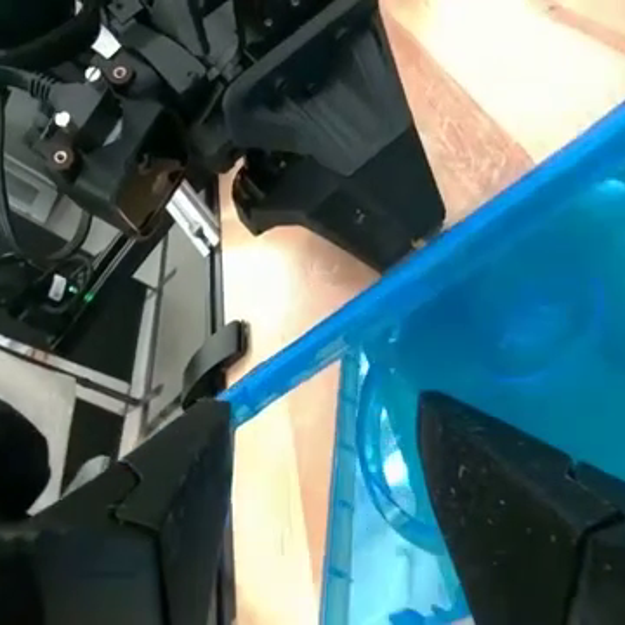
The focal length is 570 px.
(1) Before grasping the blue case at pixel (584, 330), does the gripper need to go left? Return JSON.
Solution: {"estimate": false}
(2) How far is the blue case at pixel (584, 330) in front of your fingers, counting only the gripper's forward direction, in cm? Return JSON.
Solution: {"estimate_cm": 4.9}
